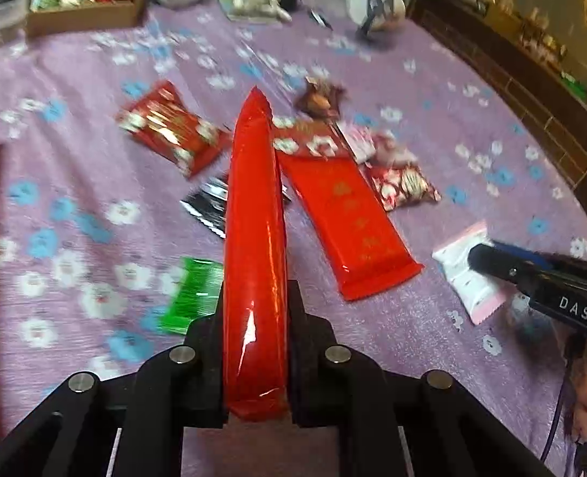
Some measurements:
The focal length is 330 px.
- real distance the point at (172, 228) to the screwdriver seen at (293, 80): no screwdriver in view
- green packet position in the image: (194, 293)
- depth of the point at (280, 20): 17.0 inches
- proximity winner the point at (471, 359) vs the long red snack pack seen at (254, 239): the long red snack pack seen at (254, 239)
